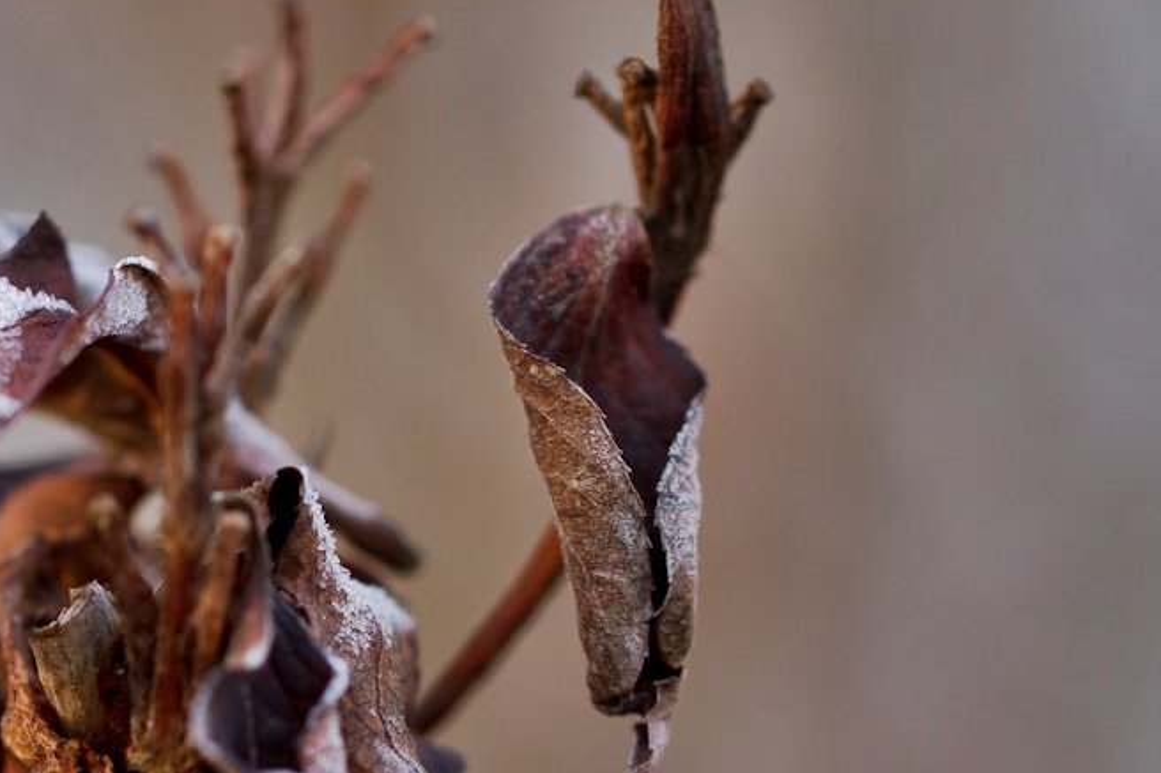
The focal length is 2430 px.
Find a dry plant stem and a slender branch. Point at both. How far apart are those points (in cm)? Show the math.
Dry plant stem: pixel (669, 207), depth ≈ 15.7 cm
Slender branch: pixel (492, 632), depth ≈ 17.3 cm
Gap in the image plane ≈ 3.0 cm
Depth gap = 17.3 - 15.7 = 1.6 cm
Distance = √(gap in the image plane² + depth gap²) = √(3.0² + 1.6²) = 3.4 cm
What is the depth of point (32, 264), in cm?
14.9
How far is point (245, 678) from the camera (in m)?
0.13
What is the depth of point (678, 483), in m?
0.14
